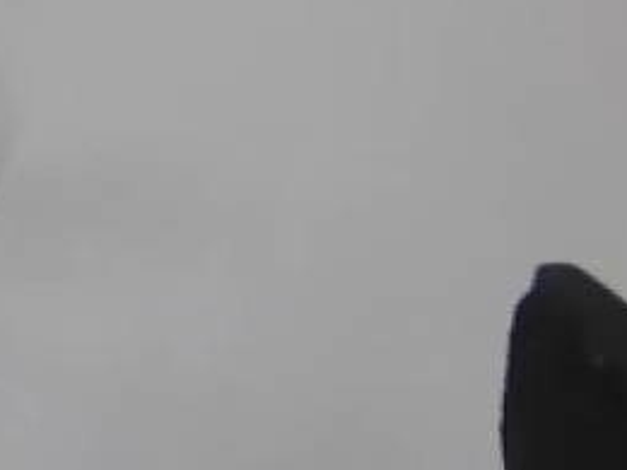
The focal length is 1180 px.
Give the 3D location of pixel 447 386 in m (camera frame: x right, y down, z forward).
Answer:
(0.051, 0.058, 0.486)

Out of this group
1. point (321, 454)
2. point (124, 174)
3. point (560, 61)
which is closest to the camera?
point (321, 454)

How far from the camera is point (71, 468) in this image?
0.432 m

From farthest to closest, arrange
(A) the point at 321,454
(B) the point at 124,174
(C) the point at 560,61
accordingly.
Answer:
(C) the point at 560,61 → (B) the point at 124,174 → (A) the point at 321,454

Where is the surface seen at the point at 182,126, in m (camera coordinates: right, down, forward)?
(-0.062, -0.051, 0.561)

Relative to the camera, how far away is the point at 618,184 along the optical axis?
583mm

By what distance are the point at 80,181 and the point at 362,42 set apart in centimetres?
18.4

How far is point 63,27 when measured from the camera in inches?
23.42

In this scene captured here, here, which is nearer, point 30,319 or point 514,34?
point 30,319

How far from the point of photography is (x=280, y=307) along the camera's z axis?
1.632 ft

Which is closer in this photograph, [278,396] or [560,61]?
[278,396]

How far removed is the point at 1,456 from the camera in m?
0.430

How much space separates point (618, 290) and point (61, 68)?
0.277 metres

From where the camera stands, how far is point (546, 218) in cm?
55.9

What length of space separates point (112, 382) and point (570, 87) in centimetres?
30.0

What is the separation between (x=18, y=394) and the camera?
449 millimetres

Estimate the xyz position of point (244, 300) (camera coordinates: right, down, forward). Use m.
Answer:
(-0.029, 0.027, 0.497)

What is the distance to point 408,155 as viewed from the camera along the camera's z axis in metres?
0.574

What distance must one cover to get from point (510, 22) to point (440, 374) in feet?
0.819

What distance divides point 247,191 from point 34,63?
0.428 feet

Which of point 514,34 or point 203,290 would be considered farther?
point 514,34

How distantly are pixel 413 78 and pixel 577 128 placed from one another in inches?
3.29

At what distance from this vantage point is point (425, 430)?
0.470 meters
